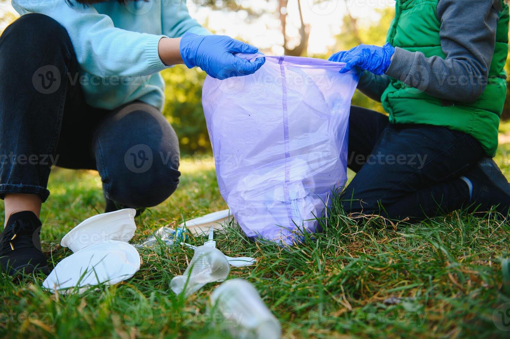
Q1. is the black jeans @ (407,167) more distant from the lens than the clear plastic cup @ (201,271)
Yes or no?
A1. yes

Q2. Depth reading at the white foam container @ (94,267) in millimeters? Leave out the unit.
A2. 910

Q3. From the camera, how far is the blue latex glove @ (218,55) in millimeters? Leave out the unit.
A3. 1023

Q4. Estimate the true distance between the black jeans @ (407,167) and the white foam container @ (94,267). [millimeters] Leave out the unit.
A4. 710

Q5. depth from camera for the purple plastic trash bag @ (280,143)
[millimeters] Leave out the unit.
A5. 1038

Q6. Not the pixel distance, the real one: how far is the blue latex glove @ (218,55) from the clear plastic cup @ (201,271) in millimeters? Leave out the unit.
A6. 454

